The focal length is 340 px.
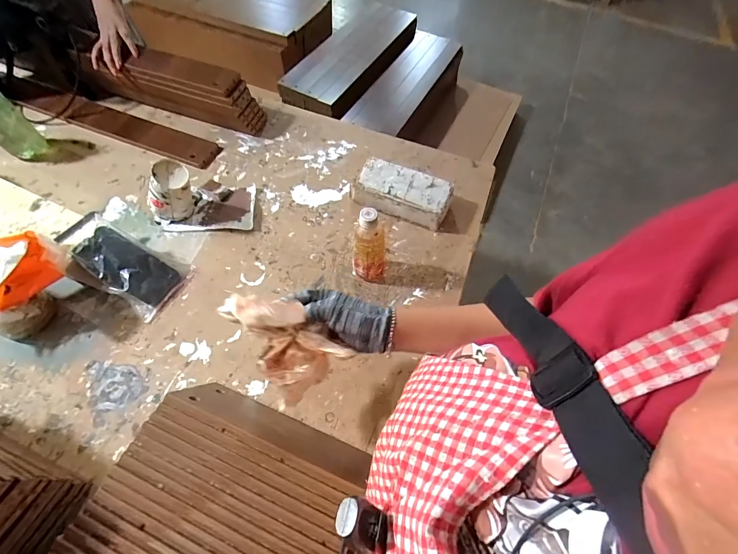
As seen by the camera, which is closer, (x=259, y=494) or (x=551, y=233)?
(x=259, y=494)

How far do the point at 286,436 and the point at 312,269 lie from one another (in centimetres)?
33.3

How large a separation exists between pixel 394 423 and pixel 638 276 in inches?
7.56

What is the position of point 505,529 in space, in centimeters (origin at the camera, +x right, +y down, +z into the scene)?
(6.9, 12.7, 17.2)

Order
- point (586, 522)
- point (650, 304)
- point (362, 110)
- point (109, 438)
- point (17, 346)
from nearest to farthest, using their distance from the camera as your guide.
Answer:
point (586, 522), point (650, 304), point (109, 438), point (17, 346), point (362, 110)

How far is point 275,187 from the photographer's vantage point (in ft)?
2.677

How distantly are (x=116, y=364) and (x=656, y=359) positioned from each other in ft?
2.405

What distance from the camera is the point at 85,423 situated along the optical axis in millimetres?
544

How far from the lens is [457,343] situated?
0.421 metres

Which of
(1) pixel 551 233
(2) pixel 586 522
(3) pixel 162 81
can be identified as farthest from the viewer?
(1) pixel 551 233

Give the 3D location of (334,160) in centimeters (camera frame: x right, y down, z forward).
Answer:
(-9.0, -30.1, 87.8)

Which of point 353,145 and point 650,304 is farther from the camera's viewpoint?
point 353,145

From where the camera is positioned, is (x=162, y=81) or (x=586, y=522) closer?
(x=586, y=522)

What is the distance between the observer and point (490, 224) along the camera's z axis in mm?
2072

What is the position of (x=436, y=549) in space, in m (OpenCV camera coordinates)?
(0.032, 0.131, 0.163)

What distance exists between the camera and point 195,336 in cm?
62.9

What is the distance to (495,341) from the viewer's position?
275mm

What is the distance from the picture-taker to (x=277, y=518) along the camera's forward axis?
0.392 metres

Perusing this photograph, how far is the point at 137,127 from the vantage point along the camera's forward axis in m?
0.884

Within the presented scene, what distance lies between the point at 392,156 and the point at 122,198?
2.162ft

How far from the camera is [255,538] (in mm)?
381

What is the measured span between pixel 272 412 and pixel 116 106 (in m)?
0.986

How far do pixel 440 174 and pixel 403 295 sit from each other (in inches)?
14.58
